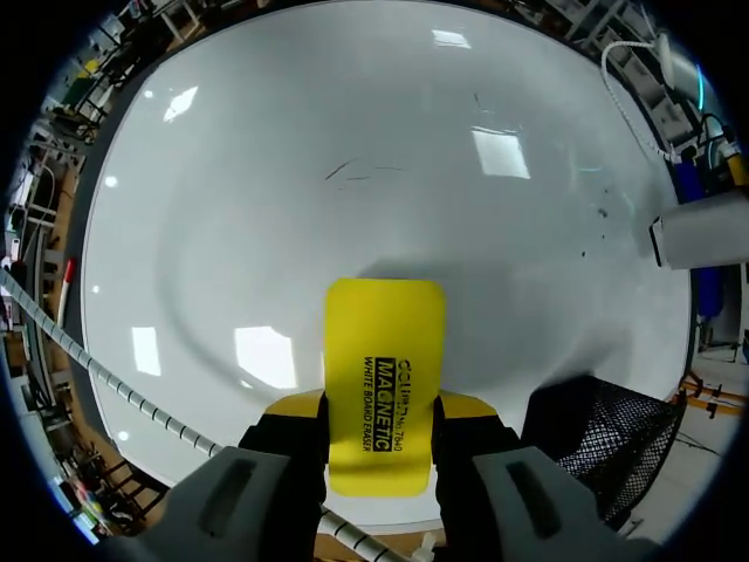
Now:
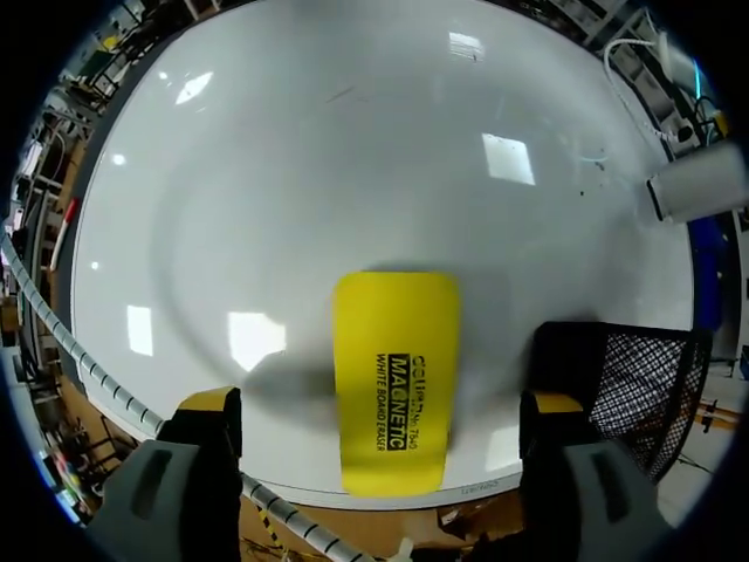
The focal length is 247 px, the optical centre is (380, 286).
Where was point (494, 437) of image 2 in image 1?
hidden
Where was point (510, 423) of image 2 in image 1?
hidden
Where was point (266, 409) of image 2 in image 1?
hidden
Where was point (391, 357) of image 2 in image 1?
moved
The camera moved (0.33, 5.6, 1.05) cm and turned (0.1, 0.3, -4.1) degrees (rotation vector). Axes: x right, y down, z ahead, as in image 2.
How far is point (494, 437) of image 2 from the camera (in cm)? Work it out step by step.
In image 1: hidden, so can't triangulate
Depth ≈ 11.8 cm
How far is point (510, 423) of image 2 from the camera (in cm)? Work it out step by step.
In image 1: hidden, so can't triangulate
Depth ≈ 11.9 cm
